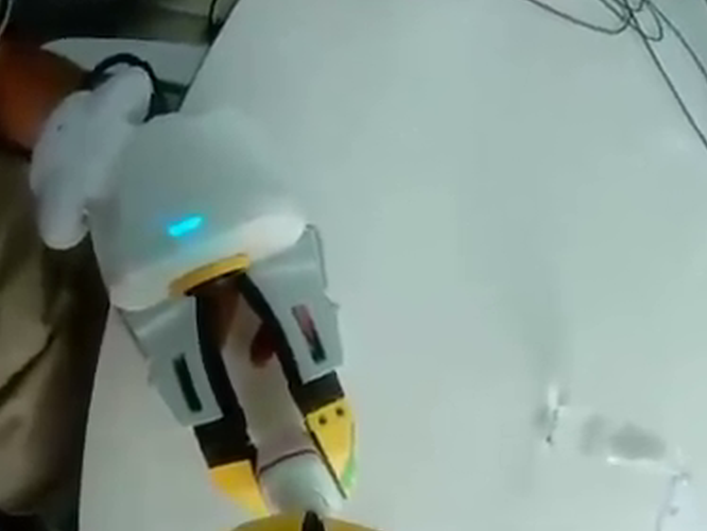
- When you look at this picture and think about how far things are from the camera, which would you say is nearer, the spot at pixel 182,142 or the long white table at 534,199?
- the spot at pixel 182,142
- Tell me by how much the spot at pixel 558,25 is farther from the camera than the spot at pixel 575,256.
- about 2.8 inches
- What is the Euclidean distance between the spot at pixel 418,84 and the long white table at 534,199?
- about 4.9 inches
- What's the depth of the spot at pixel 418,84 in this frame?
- about 11.2 inches
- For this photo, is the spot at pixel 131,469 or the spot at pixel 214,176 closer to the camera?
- the spot at pixel 214,176
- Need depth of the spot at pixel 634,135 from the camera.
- about 14.3 inches
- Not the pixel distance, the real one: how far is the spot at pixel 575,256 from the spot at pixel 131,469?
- about 14.0 inches
